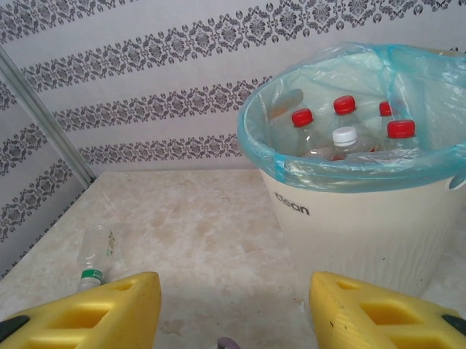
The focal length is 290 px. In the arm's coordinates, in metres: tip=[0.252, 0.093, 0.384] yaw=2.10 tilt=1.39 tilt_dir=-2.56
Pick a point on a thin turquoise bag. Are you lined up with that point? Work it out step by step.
Thin turquoise bag: at (320, 171)
Where the gripper would land, going straight down: below the picture
Gap right in the picture ≈ 0.057 m
Gap up in the picture ≈ 0.146 m
Picture right, in the arm's axes = (cos(yaw), sin(yaw)) = (cos(2.10), sin(2.10)) = (-0.505, 0.863)
Picture up, in the arm's axes = (-sin(yaw), cos(yaw)) = (-0.863, -0.505)
Move = gap right * picture right + gap up * picture up = 0.057 * (-0.505, 0.863) + 0.146 * (-0.863, -0.505) = (-0.155, -0.025) m
Goal = tip + move = (0.252, 0.093) + (-0.155, -0.025) = (0.097, 0.068) m
Distance to move = sqrt((-0.155)^2 + (-0.025)^2) = 0.157 m
Lined up (within 0.02 m)? 0.157 >= 0.02, so no
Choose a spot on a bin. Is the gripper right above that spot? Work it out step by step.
Bin: at (364, 219)
Where the gripper would land, going straight down: below the picture
Gap right in the picture ≈ 0.091 m
Gap up in the picture ≈ 0.142 m
Picture right, in the arm's axes = (cos(yaw), sin(yaw)) = (cos(2.10), sin(2.10)) = (-0.505, 0.863)
Picture up, in the arm's axes = (-sin(yaw), cos(yaw)) = (-0.863, -0.505)
Move = gap right * picture right + gap up * picture up = 0.091 * (-0.505, 0.863) + 0.142 * (-0.863, -0.505) = (-0.169, 0.007) m
Goal = tip + move = (0.252, 0.093) + (-0.169, 0.007) = (0.083, 0.100) m
Distance to move = sqrt((-0.169)^2 + 0.007^2) = 0.169 m
Lined up (within 0.02 m)? 0.169 >= 0.02, so no
